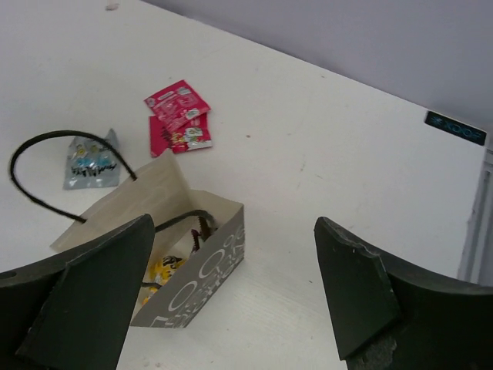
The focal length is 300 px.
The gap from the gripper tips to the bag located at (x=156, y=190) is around 187mm.
